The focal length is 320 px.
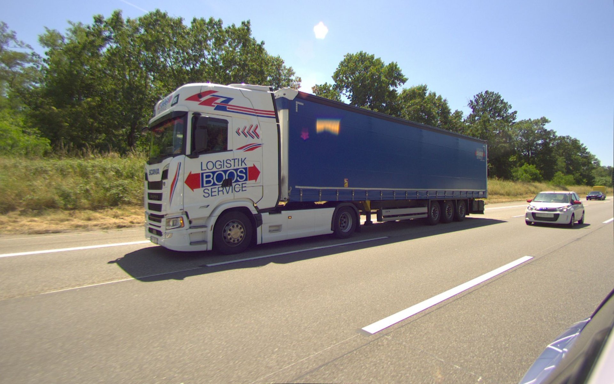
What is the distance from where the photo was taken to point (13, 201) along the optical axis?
37.6 ft

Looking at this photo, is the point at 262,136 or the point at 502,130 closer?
the point at 262,136

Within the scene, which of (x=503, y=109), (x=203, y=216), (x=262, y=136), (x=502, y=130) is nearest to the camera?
(x=203, y=216)

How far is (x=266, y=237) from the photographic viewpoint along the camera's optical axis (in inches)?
325

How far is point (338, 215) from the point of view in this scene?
30.7 feet

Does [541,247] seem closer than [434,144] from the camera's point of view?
Yes

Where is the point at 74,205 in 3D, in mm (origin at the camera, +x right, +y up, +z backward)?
(-9070, -660, -12601)

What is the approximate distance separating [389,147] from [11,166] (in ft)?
50.6

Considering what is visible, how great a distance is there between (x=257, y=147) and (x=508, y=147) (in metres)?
62.2

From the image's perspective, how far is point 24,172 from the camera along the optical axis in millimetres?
12411

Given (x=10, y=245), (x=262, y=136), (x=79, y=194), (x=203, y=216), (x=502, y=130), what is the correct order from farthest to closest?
(x=502, y=130) → (x=79, y=194) → (x=10, y=245) → (x=262, y=136) → (x=203, y=216)

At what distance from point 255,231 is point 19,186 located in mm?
10536

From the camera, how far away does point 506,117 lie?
209 feet

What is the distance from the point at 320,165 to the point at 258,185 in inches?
80.7

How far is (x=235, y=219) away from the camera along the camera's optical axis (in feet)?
23.5

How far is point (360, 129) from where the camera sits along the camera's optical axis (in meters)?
10.0

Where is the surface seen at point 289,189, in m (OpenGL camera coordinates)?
(-0.34, -0.04, -8.23)

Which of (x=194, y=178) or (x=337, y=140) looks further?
(x=337, y=140)

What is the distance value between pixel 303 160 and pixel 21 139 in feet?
58.1

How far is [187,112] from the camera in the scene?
24.7 ft

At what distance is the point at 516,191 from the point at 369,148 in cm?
4625

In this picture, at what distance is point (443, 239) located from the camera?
30.5 ft

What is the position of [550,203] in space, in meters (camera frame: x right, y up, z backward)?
(10.36, -0.59, -13.26)
